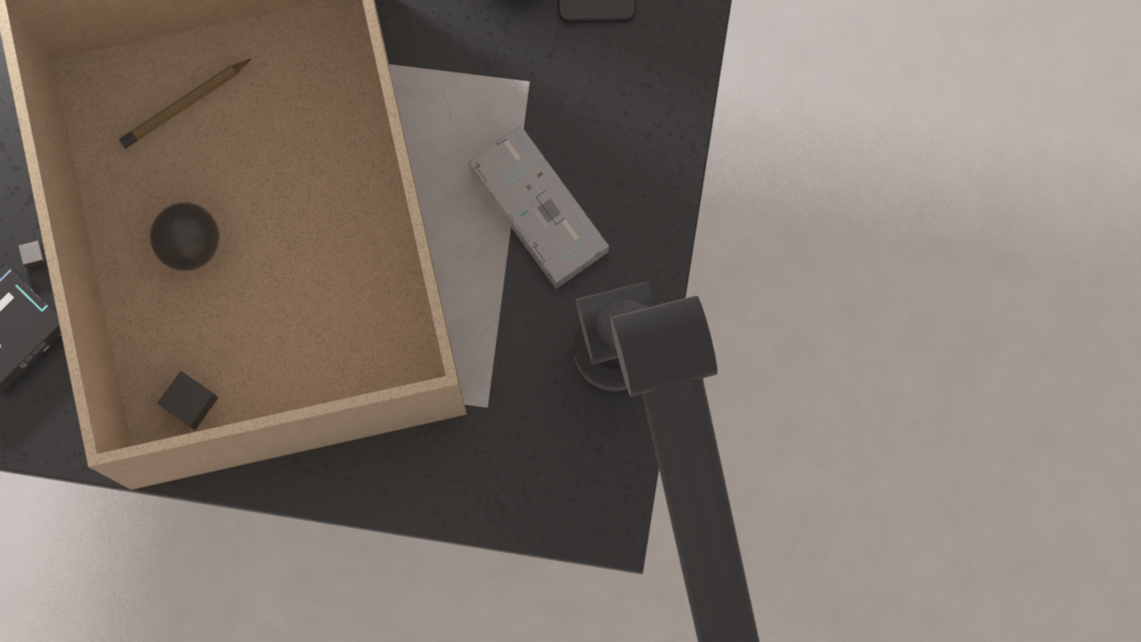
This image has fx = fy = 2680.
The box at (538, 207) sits 7.7ft from the camera.
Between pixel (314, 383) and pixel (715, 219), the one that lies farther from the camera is pixel (715, 219).
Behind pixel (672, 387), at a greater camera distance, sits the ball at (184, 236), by 1.7ft.
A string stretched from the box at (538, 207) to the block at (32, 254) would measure 1.5ft.
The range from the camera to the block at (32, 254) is 7.7ft.
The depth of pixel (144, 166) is 7.8ft.
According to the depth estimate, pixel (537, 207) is 7.7ft from the camera.
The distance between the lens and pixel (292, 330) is 7.7ft.
